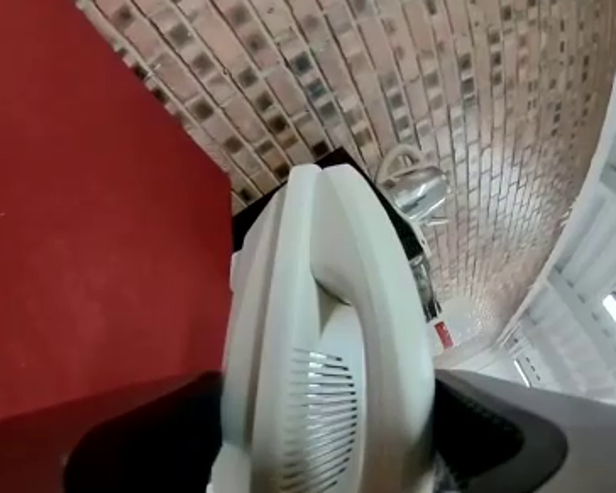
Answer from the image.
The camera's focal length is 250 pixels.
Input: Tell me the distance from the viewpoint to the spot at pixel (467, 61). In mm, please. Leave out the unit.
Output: 541
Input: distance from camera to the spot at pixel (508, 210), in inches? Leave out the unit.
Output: 42.3
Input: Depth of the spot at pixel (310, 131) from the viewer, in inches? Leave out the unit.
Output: 24.9
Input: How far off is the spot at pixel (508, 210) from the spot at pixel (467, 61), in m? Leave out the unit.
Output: 0.854
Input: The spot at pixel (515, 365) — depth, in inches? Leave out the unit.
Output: 128.2
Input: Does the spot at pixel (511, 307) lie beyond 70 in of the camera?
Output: yes
